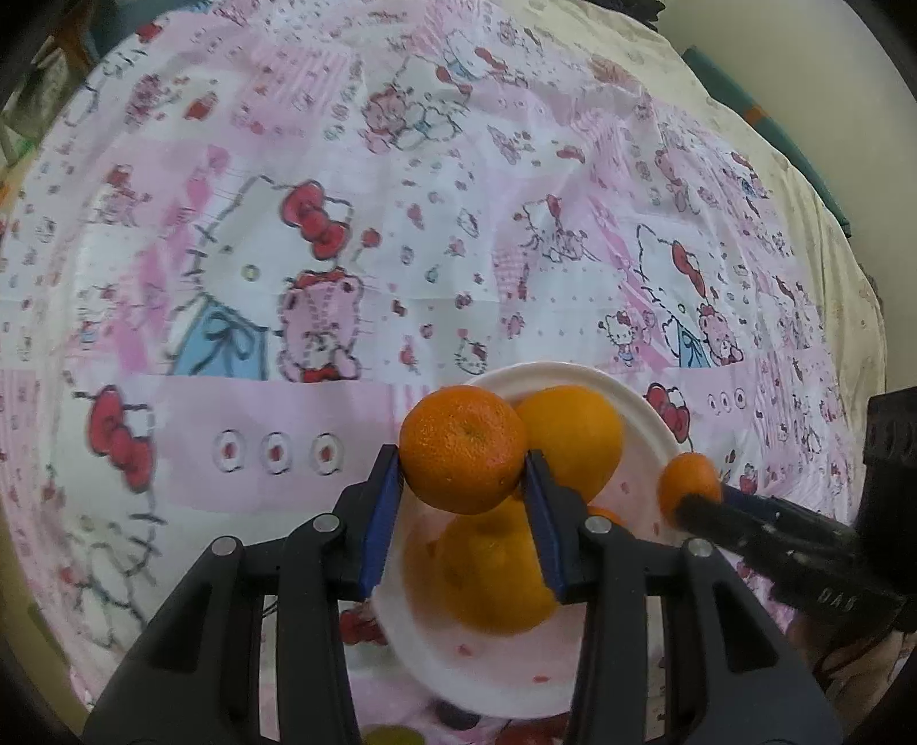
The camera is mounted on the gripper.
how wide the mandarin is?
41 mm
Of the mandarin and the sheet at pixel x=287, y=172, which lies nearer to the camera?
the mandarin
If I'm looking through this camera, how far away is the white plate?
197 mm
